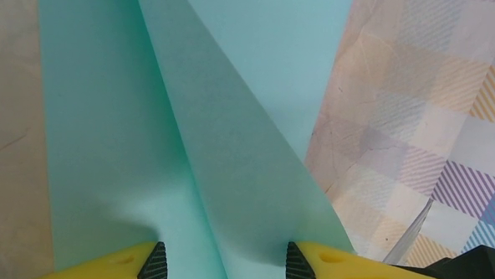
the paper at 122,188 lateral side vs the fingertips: left
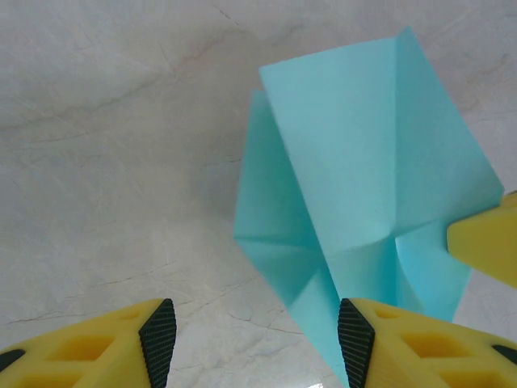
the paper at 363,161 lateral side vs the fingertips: right
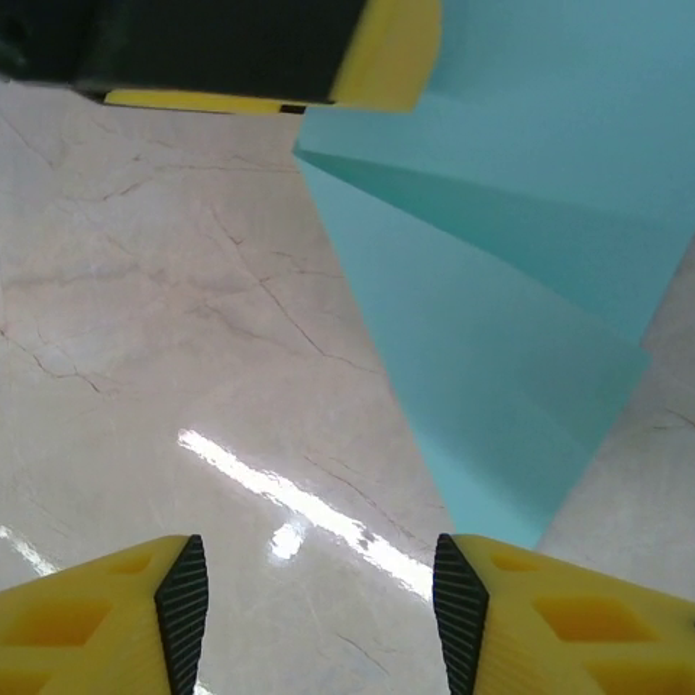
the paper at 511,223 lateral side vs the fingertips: right
